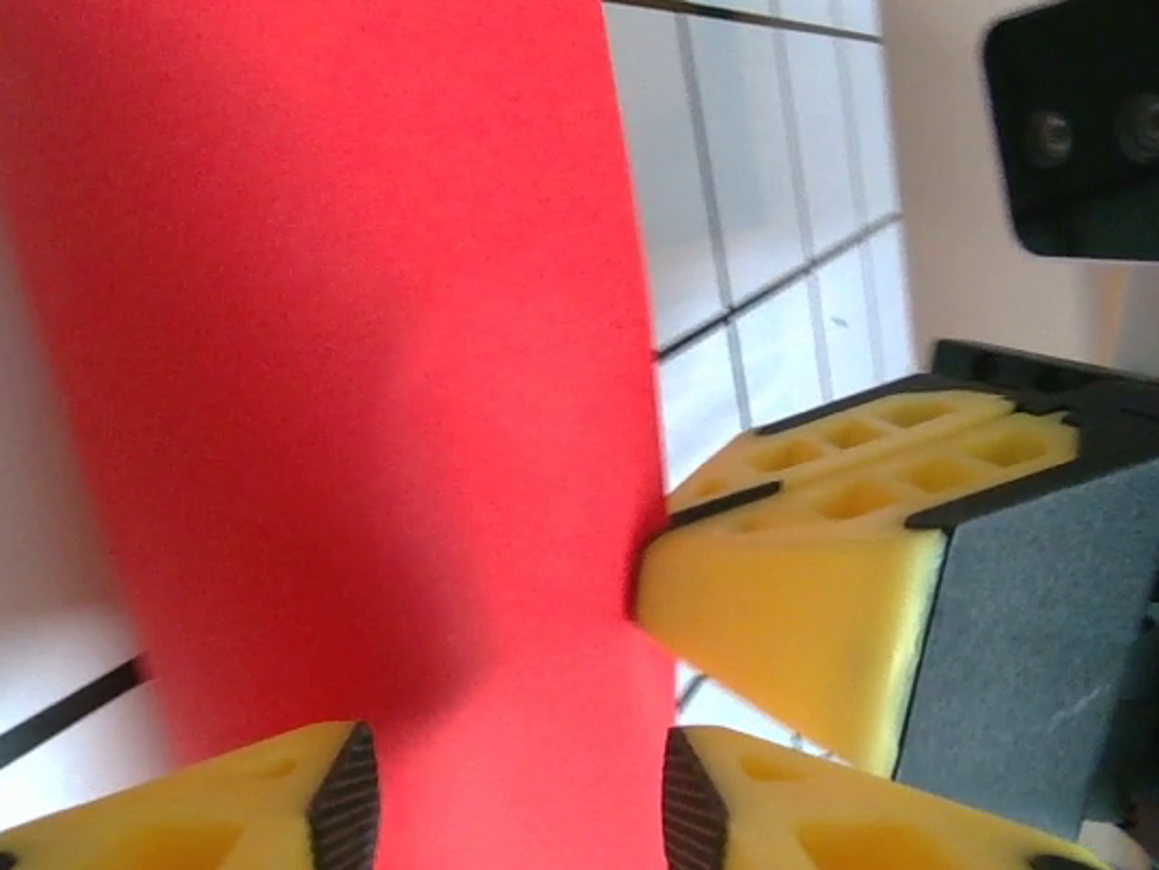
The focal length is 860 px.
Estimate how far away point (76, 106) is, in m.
0.093
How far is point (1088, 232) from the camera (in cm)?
14.0
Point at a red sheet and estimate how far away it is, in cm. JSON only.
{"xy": [307, 167], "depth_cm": 9.8}
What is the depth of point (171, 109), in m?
0.093
